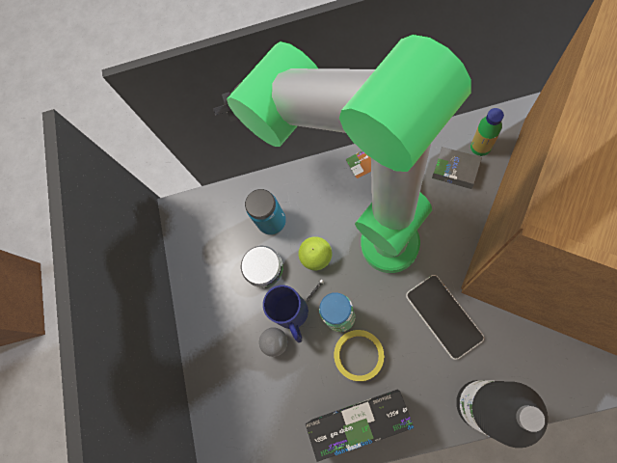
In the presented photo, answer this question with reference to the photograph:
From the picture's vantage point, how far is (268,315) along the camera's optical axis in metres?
0.895

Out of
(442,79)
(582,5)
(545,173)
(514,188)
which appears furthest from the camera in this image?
(582,5)

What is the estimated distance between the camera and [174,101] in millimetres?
1173

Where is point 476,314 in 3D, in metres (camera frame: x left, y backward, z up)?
(-0.330, -0.948, -0.164)

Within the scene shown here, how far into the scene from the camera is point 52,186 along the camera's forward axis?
71.8 centimetres

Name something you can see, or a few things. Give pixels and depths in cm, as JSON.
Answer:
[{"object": "mug", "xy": [285, 308], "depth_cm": 99.7}, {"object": "phone", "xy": [444, 317], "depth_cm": 94.7}, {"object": "jar", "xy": [265, 211], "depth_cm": 94.0}]

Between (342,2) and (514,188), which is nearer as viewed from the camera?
(514,188)

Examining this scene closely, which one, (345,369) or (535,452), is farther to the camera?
(535,452)

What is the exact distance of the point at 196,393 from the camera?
0.976 meters

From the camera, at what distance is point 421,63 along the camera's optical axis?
0.450 metres

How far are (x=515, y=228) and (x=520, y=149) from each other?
1.203 ft

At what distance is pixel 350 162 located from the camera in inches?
42.30

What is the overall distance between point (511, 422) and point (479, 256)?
31.4 centimetres

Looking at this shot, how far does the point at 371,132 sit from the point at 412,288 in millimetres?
565

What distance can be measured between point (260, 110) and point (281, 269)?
47.1 cm

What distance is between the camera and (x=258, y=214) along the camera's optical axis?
0.940 m

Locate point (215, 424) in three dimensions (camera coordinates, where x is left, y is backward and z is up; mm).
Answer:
(184, -954, -381)

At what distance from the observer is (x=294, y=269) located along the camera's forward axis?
102.2 centimetres
